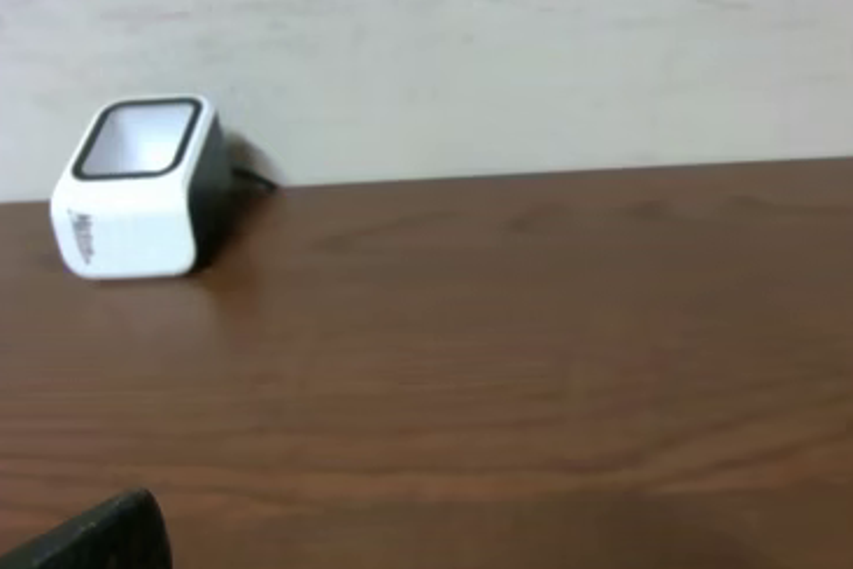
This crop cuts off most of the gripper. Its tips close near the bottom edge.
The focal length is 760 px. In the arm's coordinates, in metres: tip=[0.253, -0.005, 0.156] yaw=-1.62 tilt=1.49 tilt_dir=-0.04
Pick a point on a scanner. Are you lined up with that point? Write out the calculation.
Scanner: at (141, 187)
Going straight down, the gripper lands: below the picture
Error right in the picture ≈ -0.251 m
Error up in the picture ≈ 0.354 m
Picture right, in the arm's axes = (cos(yaw), sin(yaw)) = (cos(-1.62), sin(-1.62)) = (-0.049, -0.999)
Picture up, in the arm's axes = (-sin(yaw), cos(yaw)) = (0.999, -0.049)
Move = error right × picture right + error up × picture up = -0.251 × (-0.049, -0.999) + 0.354 × (0.999, -0.049) = (0.366, 0.233) m
New position = tip + move = (0.253, -0.005) + (0.366, 0.233) = (0.619, 0.228) m
Length of the move = √(0.366² + 0.233²) = 0.434 m
Lined up (within 0.02 m)? 0.434 ≥ 0.02, so no
